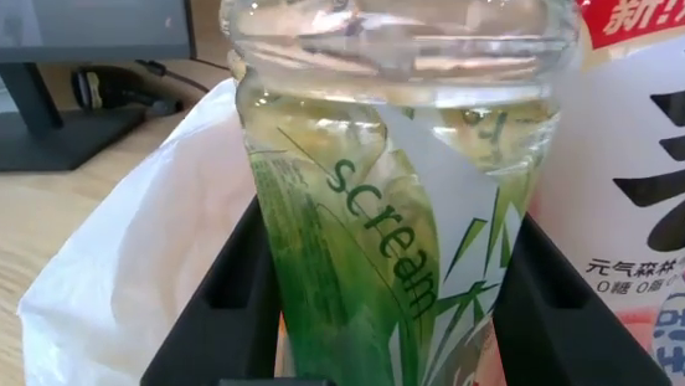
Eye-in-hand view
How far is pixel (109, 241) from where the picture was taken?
151 mm
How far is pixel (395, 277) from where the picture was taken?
78 mm
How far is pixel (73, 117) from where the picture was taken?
585 mm
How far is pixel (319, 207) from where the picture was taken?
75 mm
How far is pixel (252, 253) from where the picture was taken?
96 mm
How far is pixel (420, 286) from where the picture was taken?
79 mm
